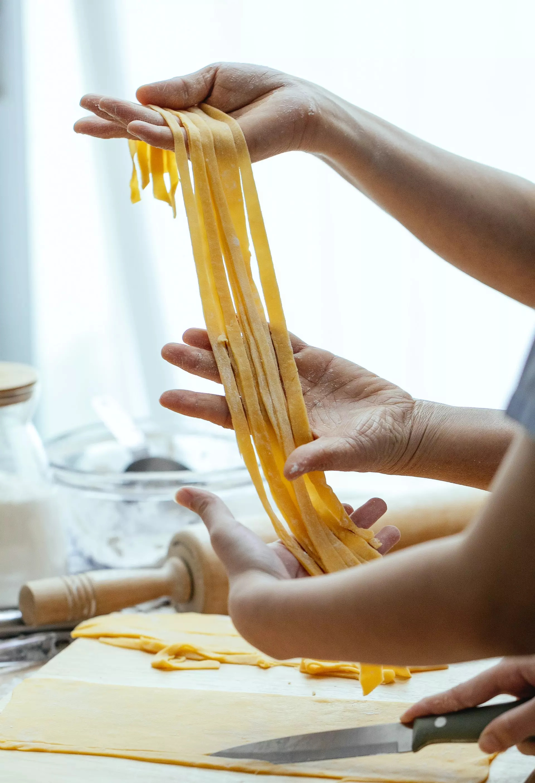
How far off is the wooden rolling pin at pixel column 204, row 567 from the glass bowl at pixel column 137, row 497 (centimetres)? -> 11.3cm
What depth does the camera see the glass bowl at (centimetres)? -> 108.7cm
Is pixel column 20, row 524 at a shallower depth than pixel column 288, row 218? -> Yep
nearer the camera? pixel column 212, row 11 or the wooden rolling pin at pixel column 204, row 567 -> The wooden rolling pin at pixel column 204, row 567
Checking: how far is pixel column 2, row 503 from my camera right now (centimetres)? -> 99.6cm
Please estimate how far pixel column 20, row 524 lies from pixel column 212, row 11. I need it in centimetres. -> 65.0cm
